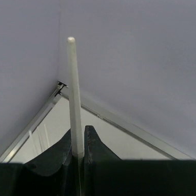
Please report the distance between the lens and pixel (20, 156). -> Roughly 37.9 centimeters from the viewpoint.
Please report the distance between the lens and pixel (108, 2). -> Roughly 28.8 centimeters from the viewpoint.
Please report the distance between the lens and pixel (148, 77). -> Roughly 35.3 centimeters from the viewpoint.
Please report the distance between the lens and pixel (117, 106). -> Roughly 46.0 centimeters from the viewpoint.
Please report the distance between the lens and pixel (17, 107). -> Roughly 38.3 centimeters from the viewpoint.
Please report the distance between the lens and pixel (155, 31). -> Roughly 28.5 centimeters from the viewpoint.
